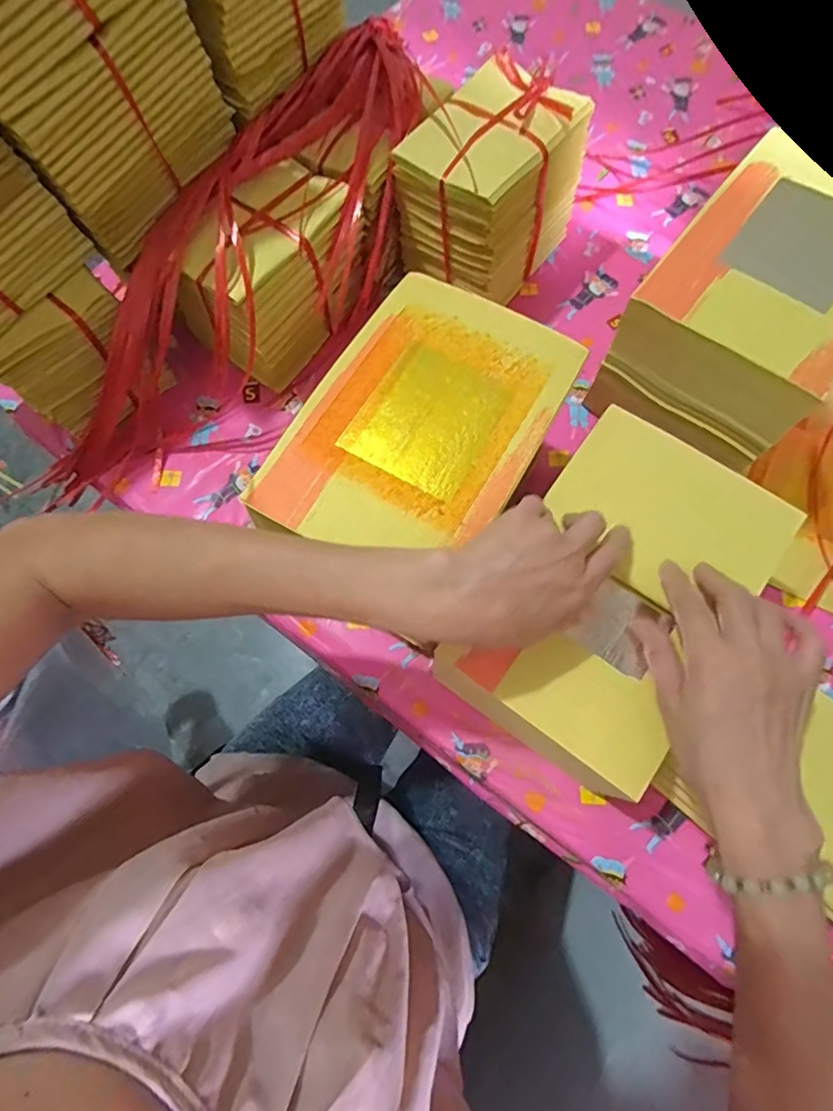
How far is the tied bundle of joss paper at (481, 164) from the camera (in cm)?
54.3
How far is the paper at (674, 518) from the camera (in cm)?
38.2
